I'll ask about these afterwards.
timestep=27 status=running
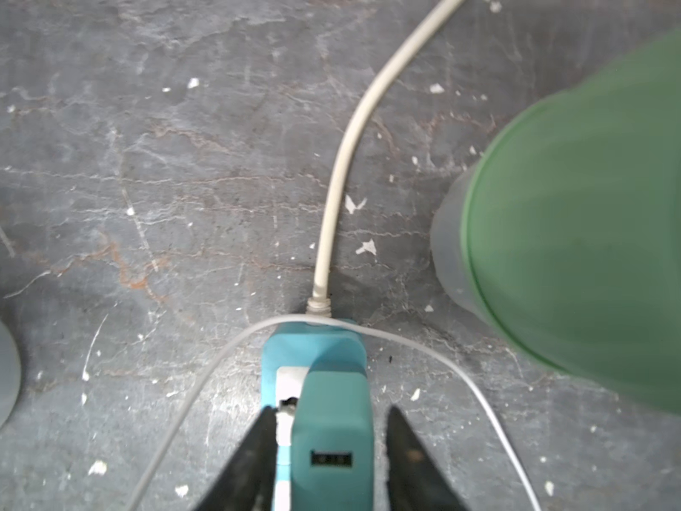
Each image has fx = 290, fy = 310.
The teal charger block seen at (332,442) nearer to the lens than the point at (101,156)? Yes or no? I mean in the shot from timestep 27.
Yes

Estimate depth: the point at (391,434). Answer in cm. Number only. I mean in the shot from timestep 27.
8.7

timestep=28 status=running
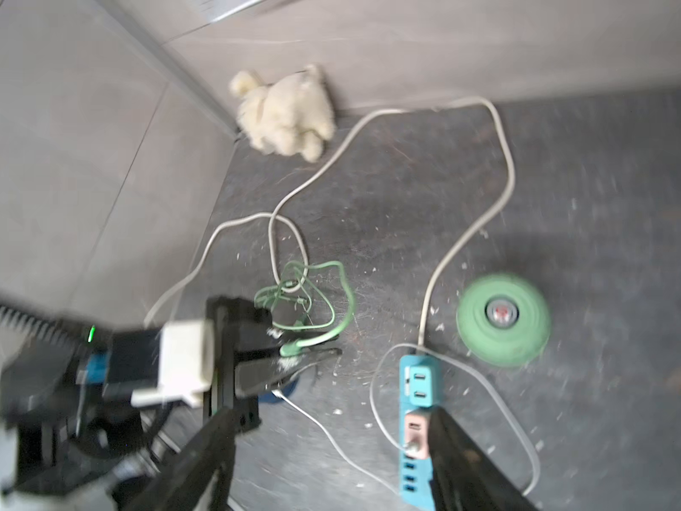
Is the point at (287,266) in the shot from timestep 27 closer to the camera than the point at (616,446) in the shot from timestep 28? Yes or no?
Yes

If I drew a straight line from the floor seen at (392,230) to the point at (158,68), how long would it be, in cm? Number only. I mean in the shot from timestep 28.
65.9

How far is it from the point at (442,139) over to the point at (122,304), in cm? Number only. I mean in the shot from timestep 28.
77.6

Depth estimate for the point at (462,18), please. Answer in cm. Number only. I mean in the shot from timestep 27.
15.6

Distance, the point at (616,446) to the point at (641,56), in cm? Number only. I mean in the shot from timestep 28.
43.6

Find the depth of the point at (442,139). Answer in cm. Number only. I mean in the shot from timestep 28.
50.0

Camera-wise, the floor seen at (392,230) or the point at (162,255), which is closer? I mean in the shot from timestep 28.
floor seen at (392,230)

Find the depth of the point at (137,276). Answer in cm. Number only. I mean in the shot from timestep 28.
68.7

